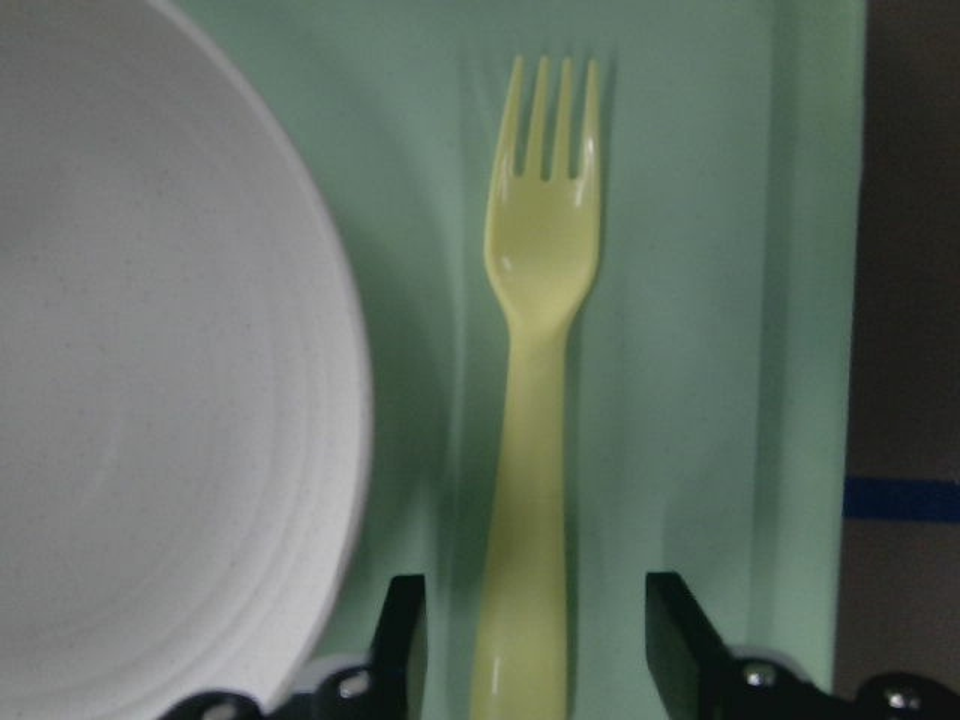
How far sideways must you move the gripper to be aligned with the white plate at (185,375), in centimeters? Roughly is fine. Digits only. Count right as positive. -8
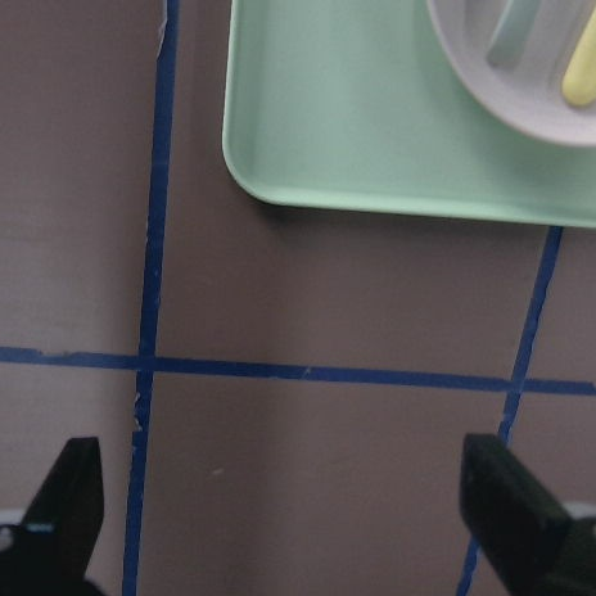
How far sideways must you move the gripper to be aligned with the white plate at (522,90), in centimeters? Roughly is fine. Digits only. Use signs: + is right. 15
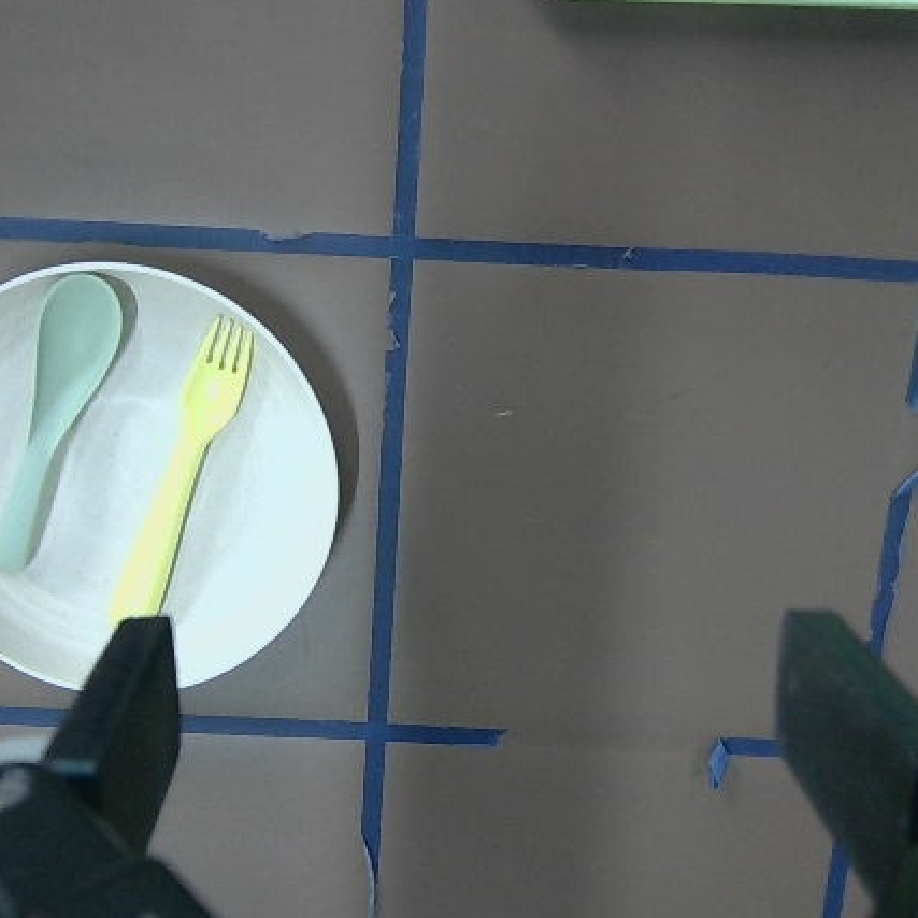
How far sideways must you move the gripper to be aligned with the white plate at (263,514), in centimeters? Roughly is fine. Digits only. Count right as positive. -8
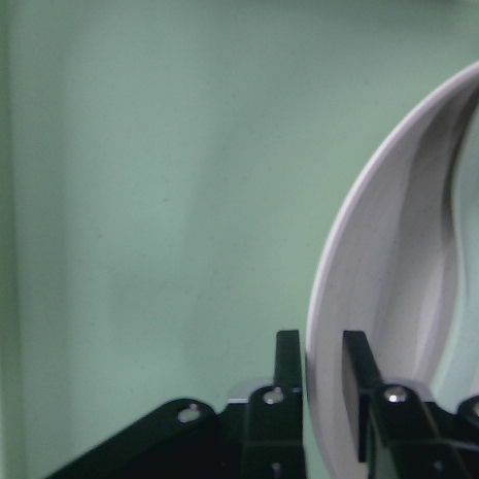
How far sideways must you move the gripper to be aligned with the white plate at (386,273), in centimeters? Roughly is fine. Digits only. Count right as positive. 2
